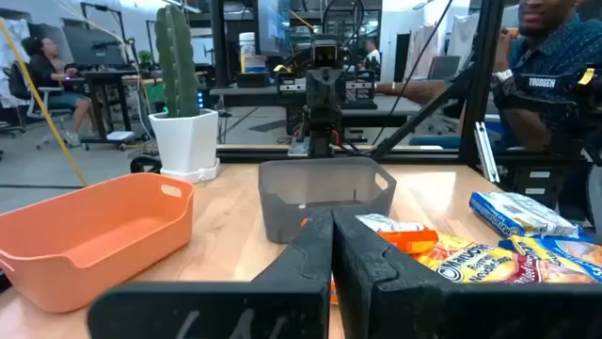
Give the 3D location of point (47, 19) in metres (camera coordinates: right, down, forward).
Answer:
(-3.829, -2.289, 4.516)

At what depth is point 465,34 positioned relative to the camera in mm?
4420

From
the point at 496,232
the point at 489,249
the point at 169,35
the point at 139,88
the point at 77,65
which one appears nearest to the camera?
the point at 489,249

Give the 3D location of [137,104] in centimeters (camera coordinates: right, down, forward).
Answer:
(-247.7, -102.1, 453.0)

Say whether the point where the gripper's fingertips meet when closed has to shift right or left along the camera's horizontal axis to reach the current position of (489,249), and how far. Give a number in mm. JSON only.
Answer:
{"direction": "right", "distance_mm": 175}

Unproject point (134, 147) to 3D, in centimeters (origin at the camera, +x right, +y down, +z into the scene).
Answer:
(-221.7, -32.9, 398.9)

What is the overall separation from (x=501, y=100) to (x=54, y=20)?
6.027m

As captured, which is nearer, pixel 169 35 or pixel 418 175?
pixel 169 35

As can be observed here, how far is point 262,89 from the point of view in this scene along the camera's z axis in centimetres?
109.8

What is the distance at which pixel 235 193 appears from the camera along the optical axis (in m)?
0.594

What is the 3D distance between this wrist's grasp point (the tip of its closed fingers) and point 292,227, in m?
0.300

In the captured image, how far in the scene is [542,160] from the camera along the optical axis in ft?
2.381

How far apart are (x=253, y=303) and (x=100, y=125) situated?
4748mm

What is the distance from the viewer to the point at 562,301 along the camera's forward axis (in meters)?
0.035

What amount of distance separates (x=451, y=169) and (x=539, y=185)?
23.4 centimetres

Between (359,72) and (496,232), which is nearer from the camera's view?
(496,232)

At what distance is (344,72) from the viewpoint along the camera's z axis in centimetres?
55.4

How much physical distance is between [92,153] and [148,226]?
13.424 ft

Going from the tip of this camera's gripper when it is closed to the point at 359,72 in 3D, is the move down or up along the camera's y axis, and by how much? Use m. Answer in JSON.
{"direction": "up", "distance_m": 0.210}

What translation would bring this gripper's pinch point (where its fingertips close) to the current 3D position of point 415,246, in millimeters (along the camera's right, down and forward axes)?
(109, 59, 213)

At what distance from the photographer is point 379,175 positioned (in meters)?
0.492

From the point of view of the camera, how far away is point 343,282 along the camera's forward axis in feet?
0.275

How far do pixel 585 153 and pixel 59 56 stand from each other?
4.946 m

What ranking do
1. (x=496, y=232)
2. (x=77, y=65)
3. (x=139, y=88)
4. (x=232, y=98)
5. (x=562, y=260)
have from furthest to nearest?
(x=139, y=88)
(x=77, y=65)
(x=232, y=98)
(x=496, y=232)
(x=562, y=260)

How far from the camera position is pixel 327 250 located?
2.88 inches

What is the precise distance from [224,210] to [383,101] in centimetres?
93.1

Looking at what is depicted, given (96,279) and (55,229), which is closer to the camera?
(96,279)
